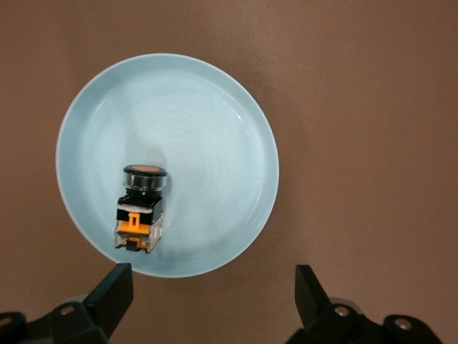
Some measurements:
Q: Which way is the pale blue plate at 204,125 from the fingertips, left or right, and how far?
A: left 1.3 centimeters
Q: Sideways and up-down adjustment to point the claw at the orange switch at 141,208?
A: left 6.0 centimeters and up 3.2 centimeters
Q: Along the line the hand is pointing, how far ahead of the fingertips does the orange switch at 141,208 lie?
A: around 5.5 centimeters
Q: If I want the jaws centered on the pale blue plate at 204,125 vertically in the wrist view, how far up or down do I go?
A: up 9.7 centimeters
Q: How far must you still advance to be level with the pale blue plate at 204,125?
A: around 8.1 centimeters
